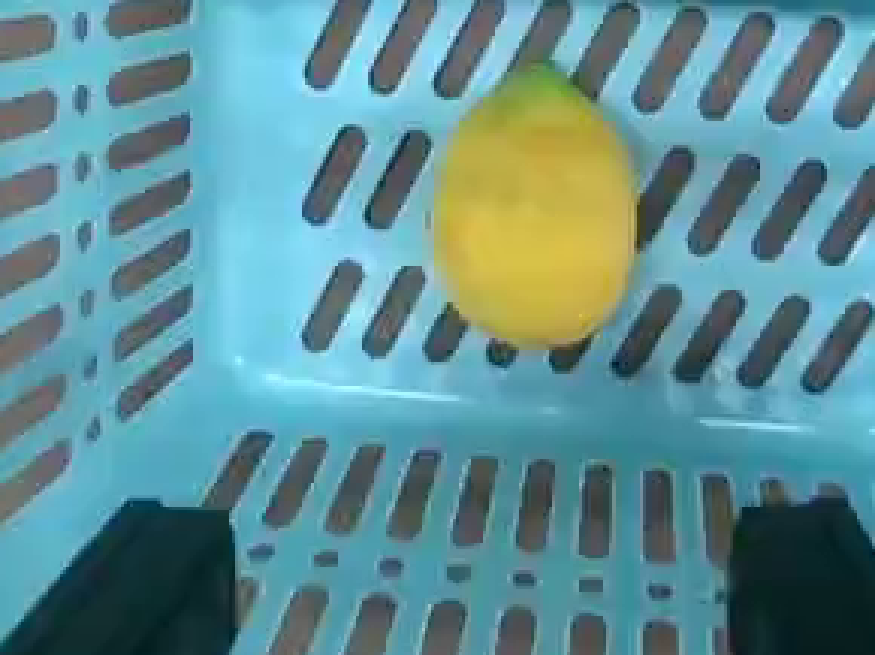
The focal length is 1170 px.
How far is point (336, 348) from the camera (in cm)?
40.8
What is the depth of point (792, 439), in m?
0.400
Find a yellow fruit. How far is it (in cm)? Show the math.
Location: (535, 206)
Edge pixels: (534, 64), (534, 348)
Apparent span = 348 - 64 = 284 px
True span: about 8.6 cm
Depth = focal length * true span / apparent span = 1170 * 8.6 / 284 = 35.4 cm
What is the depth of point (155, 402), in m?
0.363
